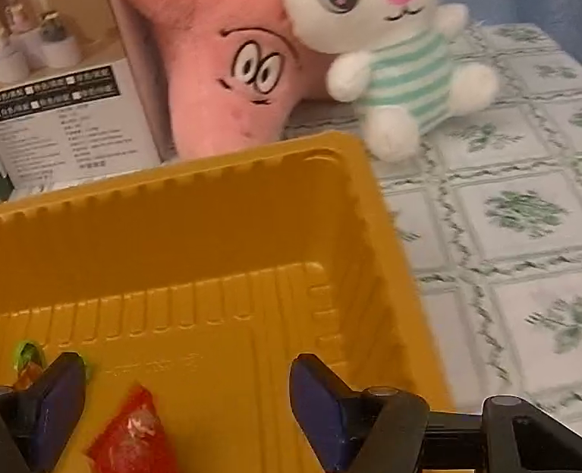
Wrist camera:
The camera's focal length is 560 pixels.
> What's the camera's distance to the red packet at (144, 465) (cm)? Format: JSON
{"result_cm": 21.2}
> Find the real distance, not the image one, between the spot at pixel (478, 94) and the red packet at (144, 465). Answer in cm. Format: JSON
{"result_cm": 31.6}
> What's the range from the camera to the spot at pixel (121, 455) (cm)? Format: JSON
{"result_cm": 21.4}
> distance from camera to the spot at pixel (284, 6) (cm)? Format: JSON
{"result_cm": 37.2}
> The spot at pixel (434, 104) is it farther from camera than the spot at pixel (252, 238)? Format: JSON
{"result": true}
